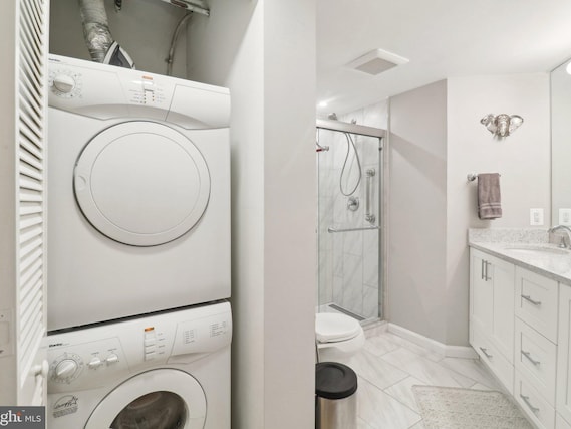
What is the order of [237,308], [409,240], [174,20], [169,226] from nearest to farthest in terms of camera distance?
[169,226]
[237,308]
[174,20]
[409,240]

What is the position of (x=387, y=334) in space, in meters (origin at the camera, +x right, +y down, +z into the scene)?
(1.03, 1.20, 3.00)

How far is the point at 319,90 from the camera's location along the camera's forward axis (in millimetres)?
2845

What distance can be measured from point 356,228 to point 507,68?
70.8 inches

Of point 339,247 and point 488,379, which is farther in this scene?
point 339,247

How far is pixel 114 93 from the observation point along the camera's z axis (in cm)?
107

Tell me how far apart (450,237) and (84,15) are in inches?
108

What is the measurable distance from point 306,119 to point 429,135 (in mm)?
1809

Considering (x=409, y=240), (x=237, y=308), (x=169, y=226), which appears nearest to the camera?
(x=169, y=226)

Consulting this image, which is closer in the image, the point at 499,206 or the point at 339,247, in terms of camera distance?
the point at 499,206

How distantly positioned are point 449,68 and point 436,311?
2.02 m

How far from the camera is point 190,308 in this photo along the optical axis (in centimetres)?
126

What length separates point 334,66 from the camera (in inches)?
92.0

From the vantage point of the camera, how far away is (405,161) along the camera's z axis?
2.84 m

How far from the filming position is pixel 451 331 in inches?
99.2

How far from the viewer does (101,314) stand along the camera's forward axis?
1.06 m

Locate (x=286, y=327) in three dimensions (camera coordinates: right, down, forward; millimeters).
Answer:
(6, 467, 1256)

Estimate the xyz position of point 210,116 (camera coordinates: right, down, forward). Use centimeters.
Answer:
(-30, -40, 123)

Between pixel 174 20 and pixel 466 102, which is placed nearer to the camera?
pixel 174 20

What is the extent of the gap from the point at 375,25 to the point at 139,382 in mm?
2156

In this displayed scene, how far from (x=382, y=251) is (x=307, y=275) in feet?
6.49

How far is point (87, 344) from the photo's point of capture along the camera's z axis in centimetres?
103

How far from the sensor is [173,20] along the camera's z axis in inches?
69.8
